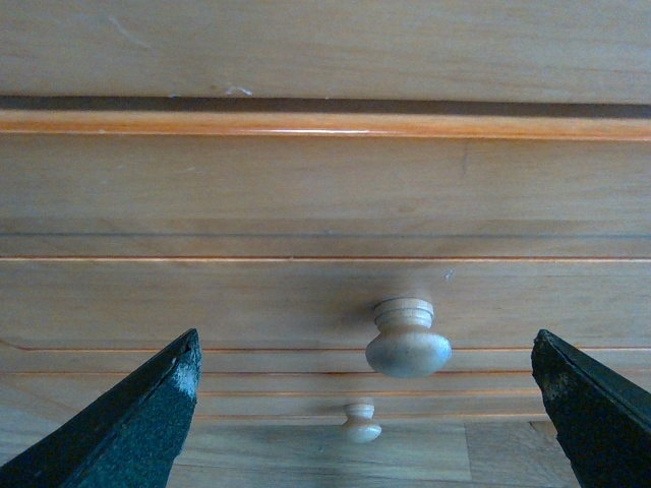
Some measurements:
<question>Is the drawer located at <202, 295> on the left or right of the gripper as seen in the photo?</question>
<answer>left</answer>
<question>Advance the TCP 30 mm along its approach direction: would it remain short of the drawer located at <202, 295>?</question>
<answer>no</answer>
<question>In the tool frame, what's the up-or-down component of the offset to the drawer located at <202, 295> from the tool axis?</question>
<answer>up 1 mm</answer>
